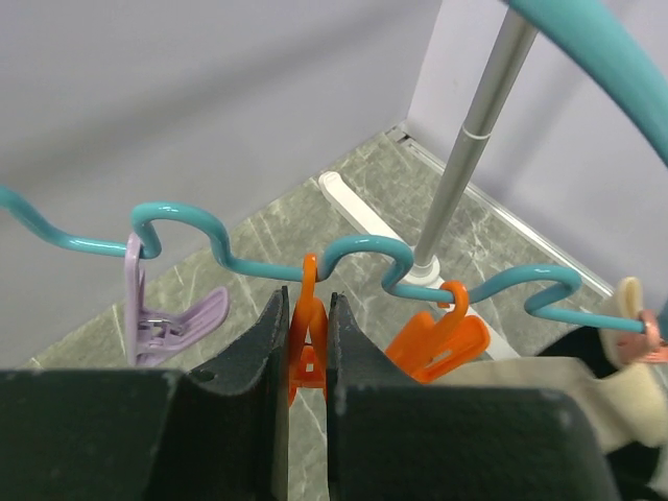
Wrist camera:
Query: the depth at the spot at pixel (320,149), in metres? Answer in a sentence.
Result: Measured from the camera, the spot at pixel (320,149) is 0.584 m away.
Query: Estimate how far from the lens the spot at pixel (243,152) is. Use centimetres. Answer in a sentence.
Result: The spot at pixel (243,152) sits 47.1 cm from the camera.
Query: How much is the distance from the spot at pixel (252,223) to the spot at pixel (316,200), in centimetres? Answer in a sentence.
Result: The spot at pixel (252,223) and the spot at pixel (316,200) sit about 9.9 cm from each other.
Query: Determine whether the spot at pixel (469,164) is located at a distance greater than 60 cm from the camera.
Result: No.
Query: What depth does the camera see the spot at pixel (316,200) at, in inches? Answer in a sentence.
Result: From where the picture was taken, the spot at pixel (316,200) is about 23.1 in away.
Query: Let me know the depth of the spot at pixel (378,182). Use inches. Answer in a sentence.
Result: Looking through the camera, the spot at pixel (378,182) is about 24.4 in away.
